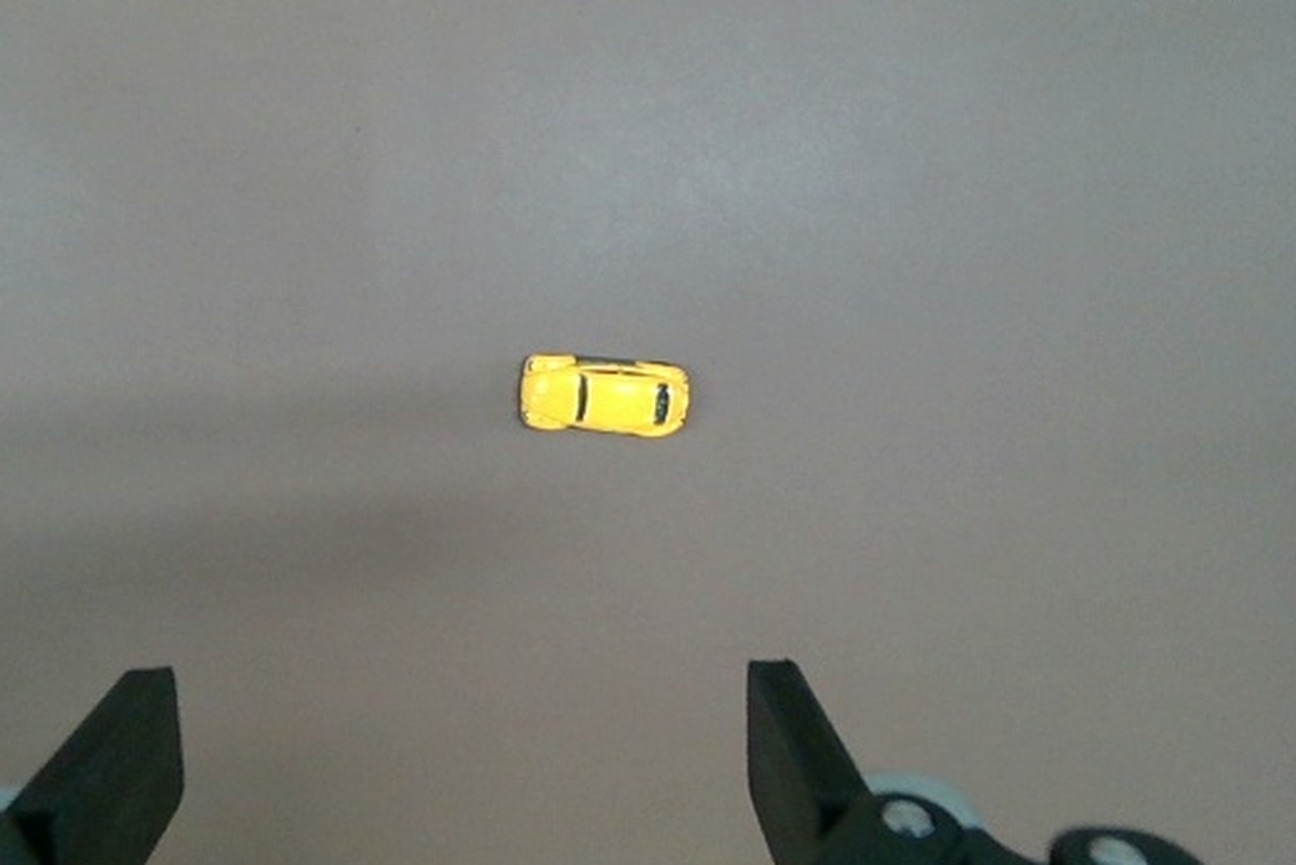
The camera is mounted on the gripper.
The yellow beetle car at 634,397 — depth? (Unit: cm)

Around 61.1 cm.

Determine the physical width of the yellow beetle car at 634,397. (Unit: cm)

Around 4.4 cm.

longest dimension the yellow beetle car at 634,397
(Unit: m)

Around 0.107 m.

